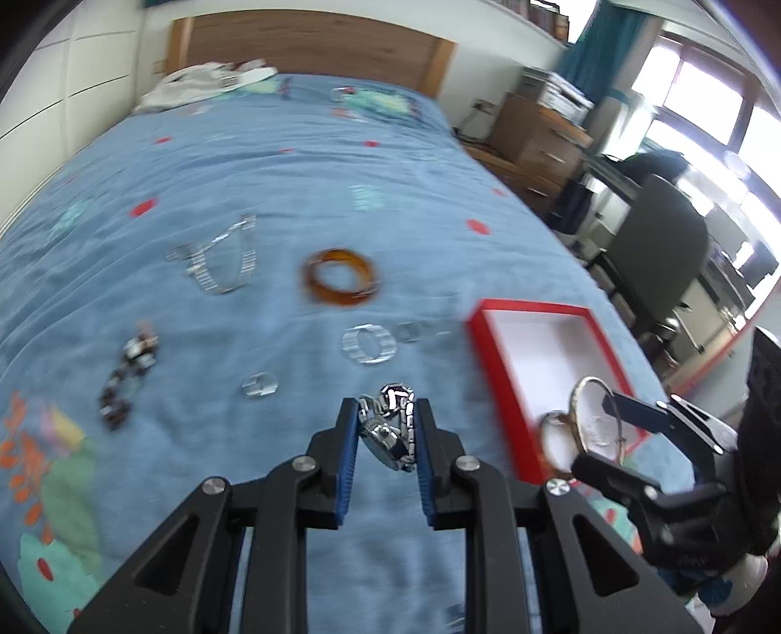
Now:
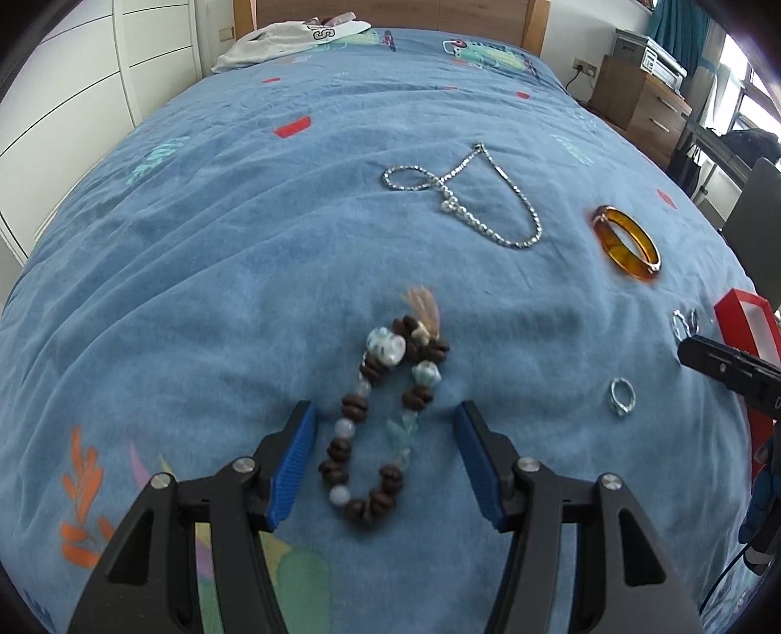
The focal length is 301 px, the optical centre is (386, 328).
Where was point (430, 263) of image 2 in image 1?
[165, 307]
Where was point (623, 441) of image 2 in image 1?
[250, 413]
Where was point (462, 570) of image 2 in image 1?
[142, 457]
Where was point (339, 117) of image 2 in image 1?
[173, 197]
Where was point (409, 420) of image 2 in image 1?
[133, 381]
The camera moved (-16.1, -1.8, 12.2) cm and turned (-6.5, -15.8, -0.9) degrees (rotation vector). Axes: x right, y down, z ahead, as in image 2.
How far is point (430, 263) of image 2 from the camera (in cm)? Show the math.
Same point in image 1: (165, 307)
Lens distortion: too large to triangulate
Depth ≈ 14.8 cm
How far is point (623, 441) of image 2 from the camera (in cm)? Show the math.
Same point in image 1: (250, 413)
Lens distortion: too large to triangulate
Depth ≈ 10.7 cm
